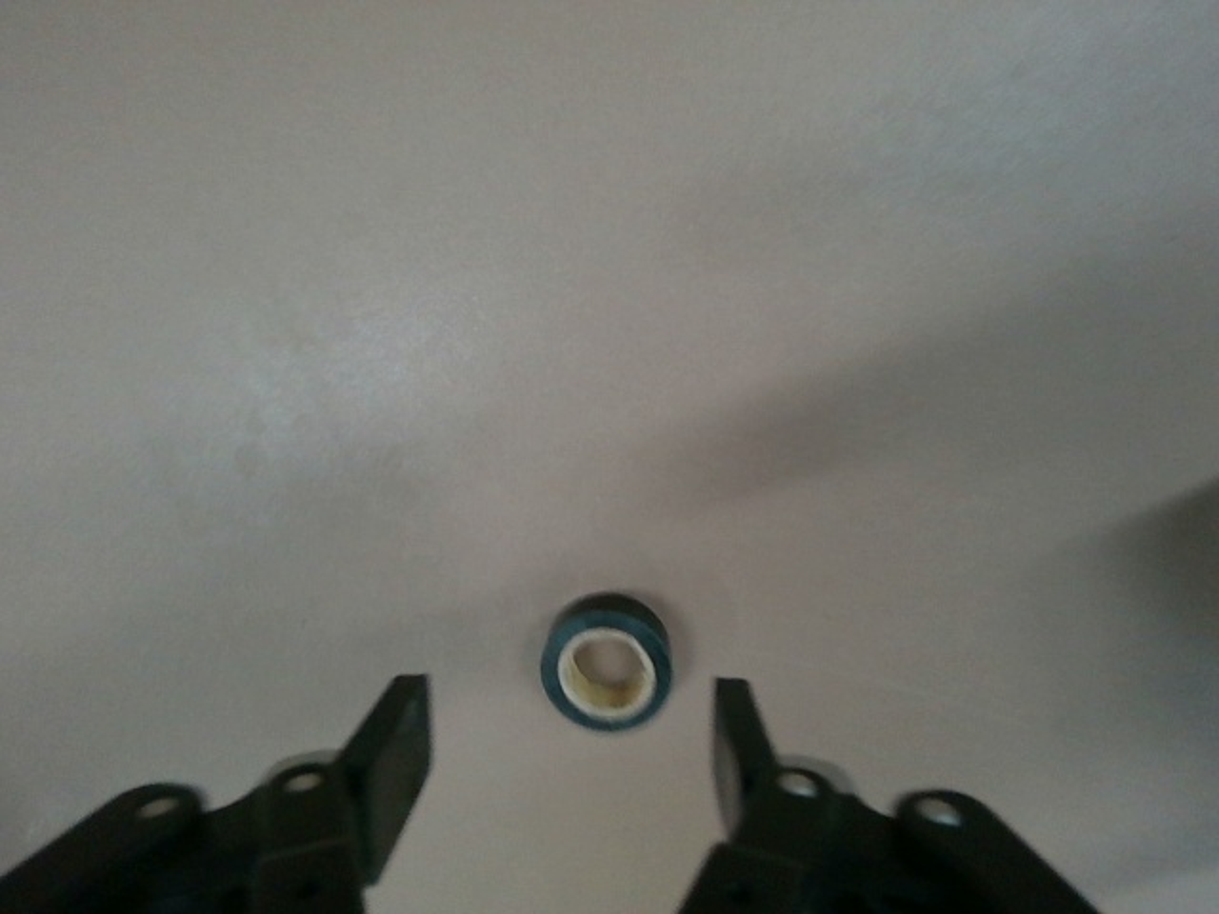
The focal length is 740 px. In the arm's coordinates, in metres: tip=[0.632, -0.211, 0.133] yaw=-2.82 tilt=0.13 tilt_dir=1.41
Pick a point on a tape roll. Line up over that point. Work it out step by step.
Tape roll: at (606, 665)
Going straight down, the gripper lands at: (608, 554)
Gap right in the image ≈ -0.002 m
Gap up in the image ≈ -0.048 m
Image right, in the arm's axes = (cos(yaw), sin(yaw)) = (cos(-2.82), sin(-2.82)) = (-0.949, -0.316)
Image up, in the arm's axes = (-sin(yaw), cos(yaw)) = (0.316, -0.949)
Move = gap right × image right + gap up × image up = -0.002 × (-0.949, -0.316) + (-0.048) × (0.316, -0.949) = (-0.013, 0.046) m
New position = tip + move = (0.632, -0.211) + (-0.013, 0.046) = (0.619, -0.165) m
Distance to move = √((-0.013)² + 0.046²) = 0.048 m
Lined up before moving (within 0.02 m)? 0.048 ≥ 0.02, so no
